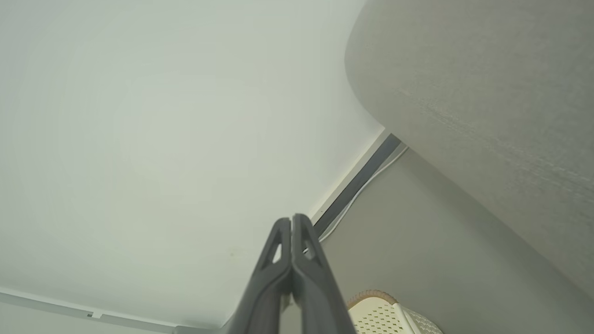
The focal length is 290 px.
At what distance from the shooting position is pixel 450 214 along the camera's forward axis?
0.564 meters

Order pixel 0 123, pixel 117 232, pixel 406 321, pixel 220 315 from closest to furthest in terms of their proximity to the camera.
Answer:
1. pixel 406 321
2. pixel 0 123
3. pixel 117 232
4. pixel 220 315

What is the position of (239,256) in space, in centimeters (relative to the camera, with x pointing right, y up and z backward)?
(-18.3, -28.3, -86.8)

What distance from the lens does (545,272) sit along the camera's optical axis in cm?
39.3

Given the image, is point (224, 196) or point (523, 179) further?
point (224, 196)

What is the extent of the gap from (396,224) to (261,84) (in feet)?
1.445

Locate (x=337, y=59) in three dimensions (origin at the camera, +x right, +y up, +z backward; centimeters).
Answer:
(8.6, 23.2, -64.7)

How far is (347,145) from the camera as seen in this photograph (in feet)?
2.489

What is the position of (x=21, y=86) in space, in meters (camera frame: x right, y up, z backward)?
(-0.522, 0.154, -0.526)

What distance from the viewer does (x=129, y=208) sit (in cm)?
70.2

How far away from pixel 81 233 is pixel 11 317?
31.1 cm

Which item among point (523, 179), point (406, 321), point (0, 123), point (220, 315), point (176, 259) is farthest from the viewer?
point (220, 315)

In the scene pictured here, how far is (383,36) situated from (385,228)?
45.9 centimetres

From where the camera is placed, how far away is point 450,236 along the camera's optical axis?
54.1 centimetres

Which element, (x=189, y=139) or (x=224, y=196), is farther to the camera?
(x=224, y=196)

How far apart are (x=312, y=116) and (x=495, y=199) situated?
1.684 ft

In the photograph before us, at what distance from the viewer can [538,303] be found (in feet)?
1.255

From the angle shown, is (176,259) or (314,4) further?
(176,259)

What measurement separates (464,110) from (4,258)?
1.039 metres

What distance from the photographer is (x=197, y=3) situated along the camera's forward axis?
1.766ft

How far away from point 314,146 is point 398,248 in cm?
31.7

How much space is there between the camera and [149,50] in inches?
21.83

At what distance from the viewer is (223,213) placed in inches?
30.45
